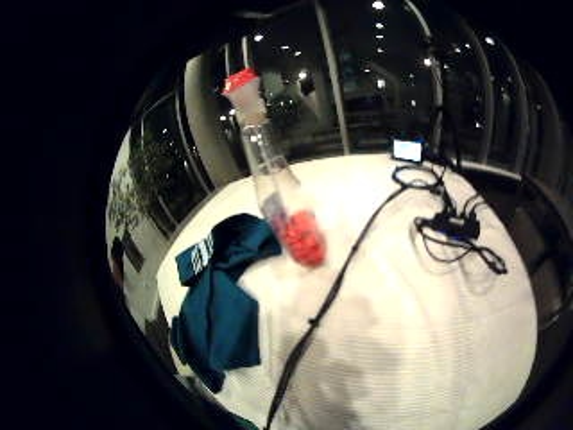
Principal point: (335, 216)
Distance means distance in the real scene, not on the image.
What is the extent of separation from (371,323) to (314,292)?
0.09 meters

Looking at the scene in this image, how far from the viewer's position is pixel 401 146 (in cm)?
44.7

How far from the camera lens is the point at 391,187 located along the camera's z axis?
1.187 ft

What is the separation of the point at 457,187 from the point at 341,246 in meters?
0.36

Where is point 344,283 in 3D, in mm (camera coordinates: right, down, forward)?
(13, 98, 201)

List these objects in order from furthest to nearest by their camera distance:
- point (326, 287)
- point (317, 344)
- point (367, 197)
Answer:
point (367, 197) > point (326, 287) > point (317, 344)

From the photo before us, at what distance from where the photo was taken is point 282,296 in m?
0.20

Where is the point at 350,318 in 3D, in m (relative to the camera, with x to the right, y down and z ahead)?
(0.018, 0.132, 0.161)

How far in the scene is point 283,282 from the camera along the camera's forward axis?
216mm

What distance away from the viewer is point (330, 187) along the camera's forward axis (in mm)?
413

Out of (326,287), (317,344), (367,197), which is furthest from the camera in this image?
(367,197)

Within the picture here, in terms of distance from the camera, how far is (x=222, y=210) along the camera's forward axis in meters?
0.46

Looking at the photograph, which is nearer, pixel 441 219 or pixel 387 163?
pixel 441 219

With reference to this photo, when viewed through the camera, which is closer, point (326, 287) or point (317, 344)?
point (317, 344)

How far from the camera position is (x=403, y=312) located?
0.15 meters

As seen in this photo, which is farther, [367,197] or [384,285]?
[367,197]

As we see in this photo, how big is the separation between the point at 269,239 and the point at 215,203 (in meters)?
0.57

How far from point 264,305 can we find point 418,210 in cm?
34.2

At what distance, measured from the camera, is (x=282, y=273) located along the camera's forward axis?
22.9cm

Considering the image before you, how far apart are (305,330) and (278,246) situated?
0.16 m

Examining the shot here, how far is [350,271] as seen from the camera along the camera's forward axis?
0.704 ft

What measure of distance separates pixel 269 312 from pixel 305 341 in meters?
0.08

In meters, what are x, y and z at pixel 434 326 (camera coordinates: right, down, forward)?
(0.123, 0.138, 0.120)
